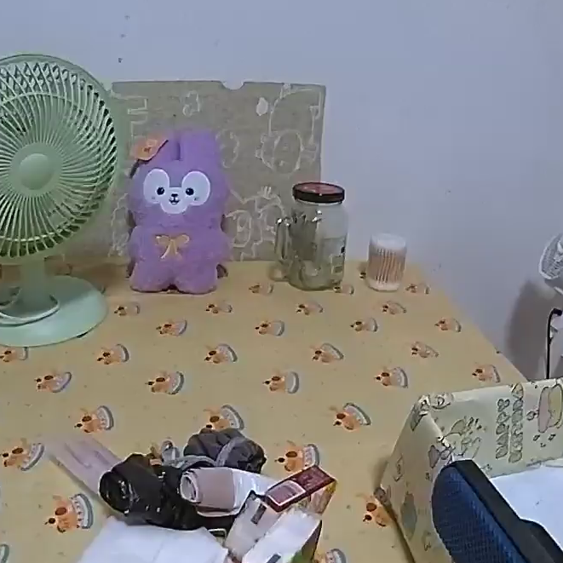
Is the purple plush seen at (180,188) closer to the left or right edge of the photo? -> Left
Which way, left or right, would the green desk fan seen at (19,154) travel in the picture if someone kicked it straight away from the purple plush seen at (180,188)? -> Left
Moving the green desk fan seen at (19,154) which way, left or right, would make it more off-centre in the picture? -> Left
